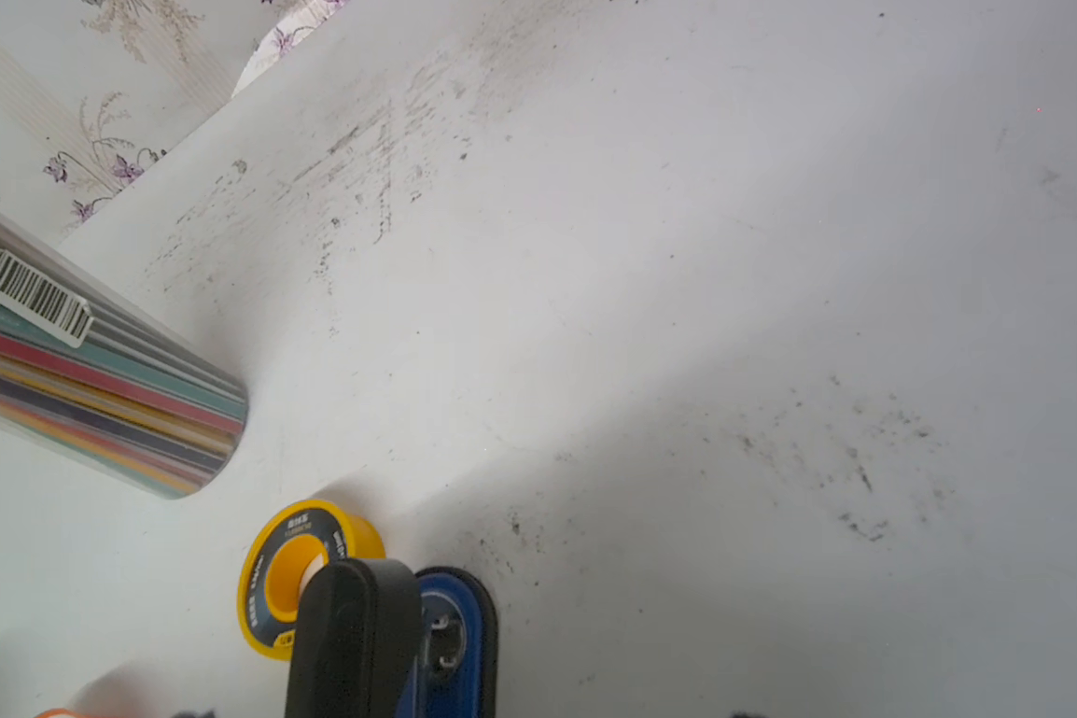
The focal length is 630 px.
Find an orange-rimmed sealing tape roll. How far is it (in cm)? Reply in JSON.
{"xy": [314, 533], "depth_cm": 23.1}
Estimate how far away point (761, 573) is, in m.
0.17
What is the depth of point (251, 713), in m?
0.23
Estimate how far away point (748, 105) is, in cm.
24.7
